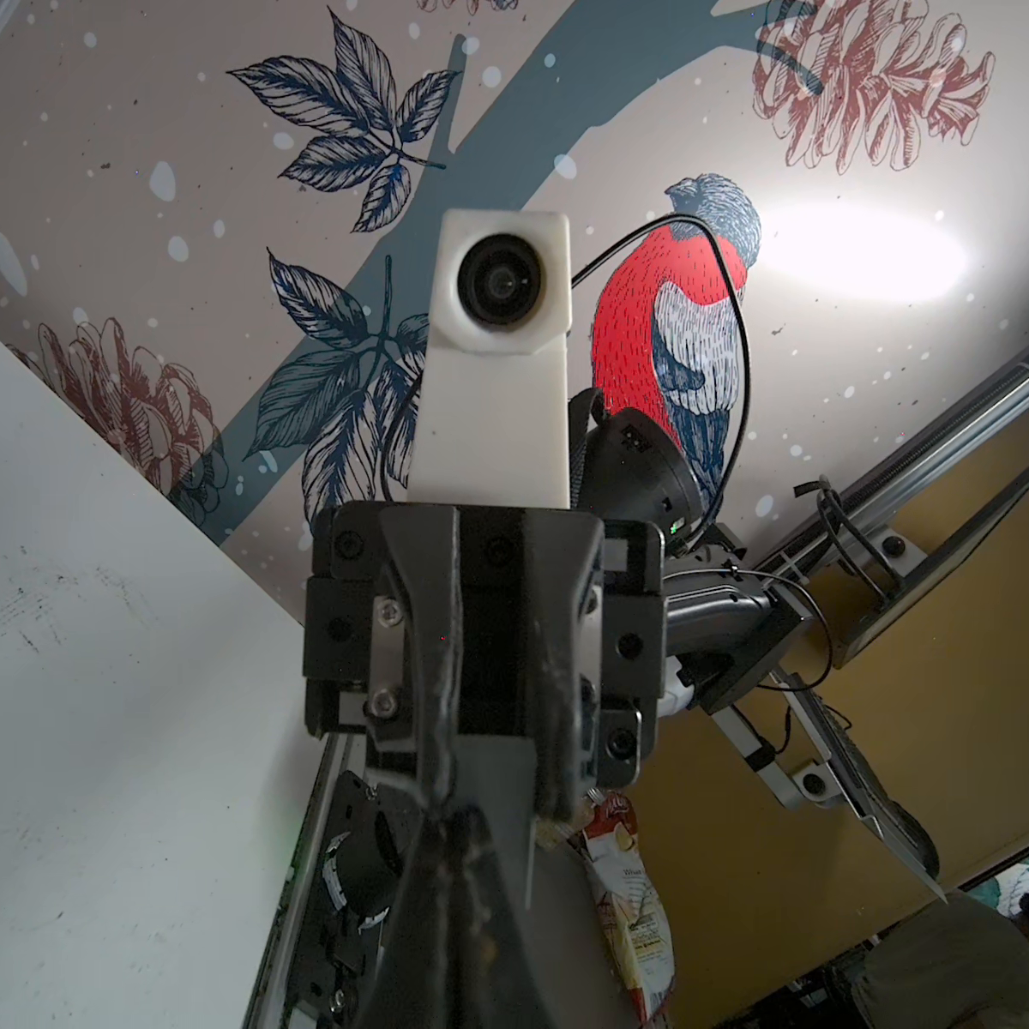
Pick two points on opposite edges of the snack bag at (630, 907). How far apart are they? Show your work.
Physical size: about 8.5 cm
Edge pixels: (599, 917), (659, 898)
Apparent size = sqrt((659 - 599)^2 + (917 - 898)^2) = 63 px
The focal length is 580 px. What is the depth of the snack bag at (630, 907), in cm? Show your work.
Distance from the camera = focal length * physical size / apparent size = 580 * 8.5 / 63 = 78.3 cm
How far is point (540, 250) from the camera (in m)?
0.145
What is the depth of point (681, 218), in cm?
57.8
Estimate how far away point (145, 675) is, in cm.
48.2
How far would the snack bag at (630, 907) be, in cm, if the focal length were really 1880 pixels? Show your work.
Distance from the camera = focal length * physical size / apparent size = 1880 * 8.5 / 63 = 253.7 cm
